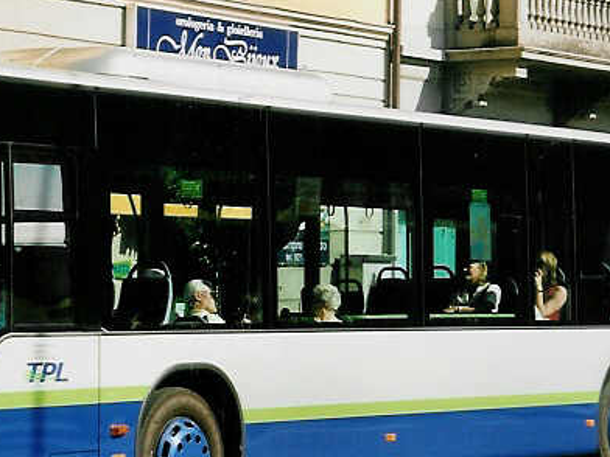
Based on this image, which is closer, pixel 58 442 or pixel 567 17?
pixel 58 442

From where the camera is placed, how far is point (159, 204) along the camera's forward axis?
12.3 meters

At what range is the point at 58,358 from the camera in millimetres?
11390

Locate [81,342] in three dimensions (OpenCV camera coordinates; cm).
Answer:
(-124, 64, 1158)

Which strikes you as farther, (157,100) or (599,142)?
(599,142)

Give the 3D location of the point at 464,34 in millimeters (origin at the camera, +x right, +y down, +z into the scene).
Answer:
(2033, -2474, 26903)

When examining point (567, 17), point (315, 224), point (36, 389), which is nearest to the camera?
point (36, 389)

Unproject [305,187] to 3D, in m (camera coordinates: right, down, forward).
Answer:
(0.00, -0.26, 13.40)

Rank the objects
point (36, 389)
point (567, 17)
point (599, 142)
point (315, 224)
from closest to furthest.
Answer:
1. point (36, 389)
2. point (315, 224)
3. point (599, 142)
4. point (567, 17)

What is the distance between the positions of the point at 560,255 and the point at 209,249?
428 cm

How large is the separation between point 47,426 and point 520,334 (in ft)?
17.2

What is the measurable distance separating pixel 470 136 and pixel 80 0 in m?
7.25

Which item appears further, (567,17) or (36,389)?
(567,17)

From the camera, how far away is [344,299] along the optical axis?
45.1ft

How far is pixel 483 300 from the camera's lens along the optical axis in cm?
1521

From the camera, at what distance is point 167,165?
40.7 feet

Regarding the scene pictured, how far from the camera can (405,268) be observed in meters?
14.4

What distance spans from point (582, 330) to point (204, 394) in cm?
448

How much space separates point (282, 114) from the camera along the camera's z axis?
1333 centimetres

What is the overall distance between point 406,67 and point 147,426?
14943 millimetres

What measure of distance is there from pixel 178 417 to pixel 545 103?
1678cm

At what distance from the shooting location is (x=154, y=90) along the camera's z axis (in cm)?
1243

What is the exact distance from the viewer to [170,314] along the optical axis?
1234cm
